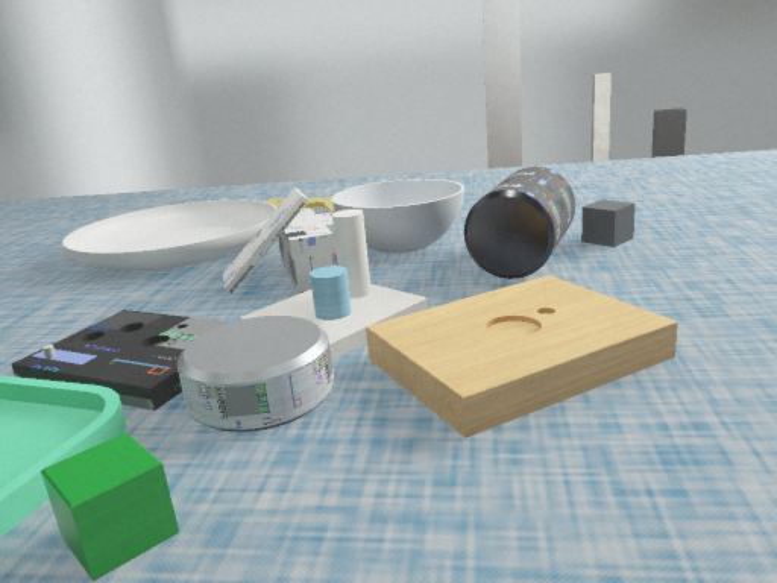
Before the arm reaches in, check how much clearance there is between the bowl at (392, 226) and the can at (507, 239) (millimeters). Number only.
31
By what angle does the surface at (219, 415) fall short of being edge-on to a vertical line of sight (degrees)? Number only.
0
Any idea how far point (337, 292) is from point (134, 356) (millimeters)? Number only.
137
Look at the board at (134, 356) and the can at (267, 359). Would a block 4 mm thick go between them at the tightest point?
yes
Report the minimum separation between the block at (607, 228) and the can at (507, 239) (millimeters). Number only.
11
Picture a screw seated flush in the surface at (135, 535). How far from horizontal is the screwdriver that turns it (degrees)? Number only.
0
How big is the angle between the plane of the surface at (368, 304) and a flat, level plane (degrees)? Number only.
1
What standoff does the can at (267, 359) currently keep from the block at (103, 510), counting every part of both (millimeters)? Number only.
54
